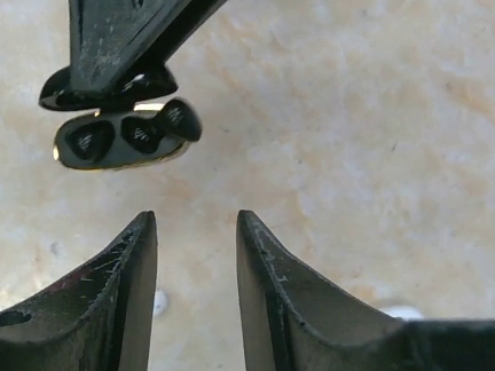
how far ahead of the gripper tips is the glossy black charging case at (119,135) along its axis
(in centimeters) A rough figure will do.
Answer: About 5cm
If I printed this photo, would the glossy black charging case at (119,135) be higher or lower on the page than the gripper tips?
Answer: Higher
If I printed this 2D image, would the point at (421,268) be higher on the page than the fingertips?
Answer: No
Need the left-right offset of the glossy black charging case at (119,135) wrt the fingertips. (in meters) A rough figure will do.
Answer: Left by 0.03m
